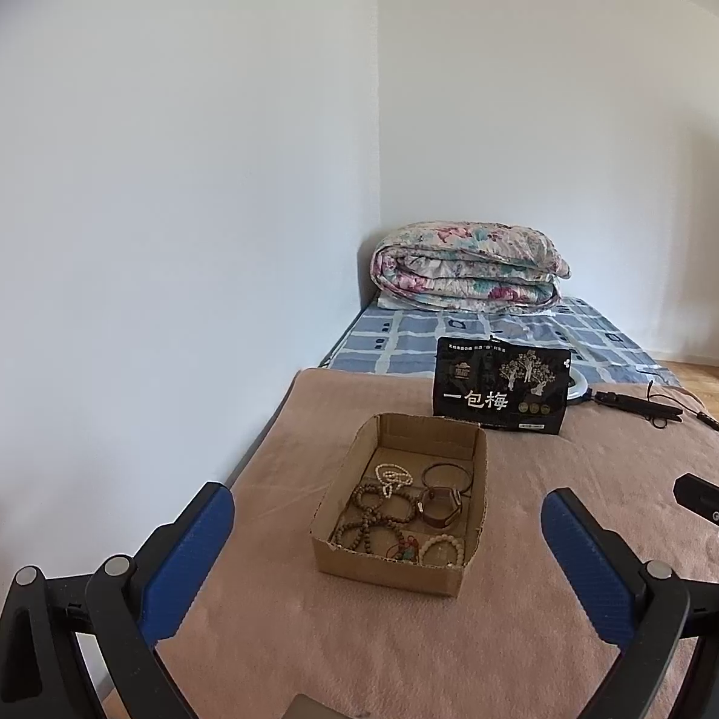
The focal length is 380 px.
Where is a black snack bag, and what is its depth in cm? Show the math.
Pixel: (495, 384)
Opposite edges: (495, 427), (506, 342)
Apparent span = sqrt((506 - 495)^2 + (427 - 342)^2) = 86 px
Physical span: about 14.4 cm
Distance from the camera = focal length * physical span / apparent span = 380 * 14.4 / 86 = 63.6 cm
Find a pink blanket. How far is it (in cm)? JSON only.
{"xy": [481, 678], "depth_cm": 25.1}
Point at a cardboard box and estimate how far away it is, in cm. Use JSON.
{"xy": [414, 443], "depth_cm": 55.9}
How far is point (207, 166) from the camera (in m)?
0.390
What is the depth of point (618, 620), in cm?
6.2
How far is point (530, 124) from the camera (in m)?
1.358
